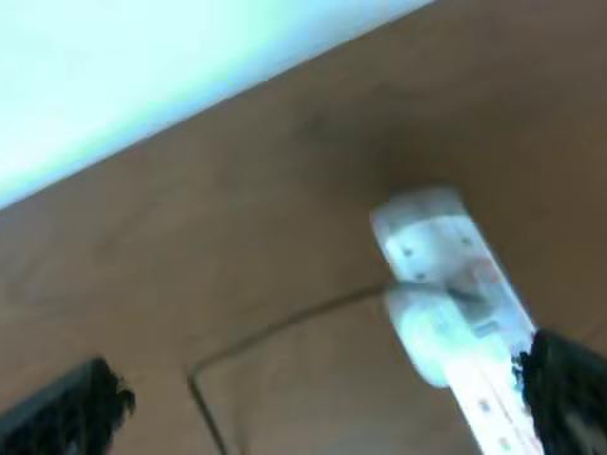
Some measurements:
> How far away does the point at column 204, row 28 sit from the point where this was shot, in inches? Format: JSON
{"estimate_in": 13.3}
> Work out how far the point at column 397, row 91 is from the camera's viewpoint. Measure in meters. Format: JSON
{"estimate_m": 0.362}
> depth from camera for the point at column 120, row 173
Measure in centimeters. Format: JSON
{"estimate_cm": 41.0}
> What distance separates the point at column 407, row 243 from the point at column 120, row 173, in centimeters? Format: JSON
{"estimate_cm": 29.1}
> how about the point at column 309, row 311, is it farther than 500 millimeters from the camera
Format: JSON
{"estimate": false}
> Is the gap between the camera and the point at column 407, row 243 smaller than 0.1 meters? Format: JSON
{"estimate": false}
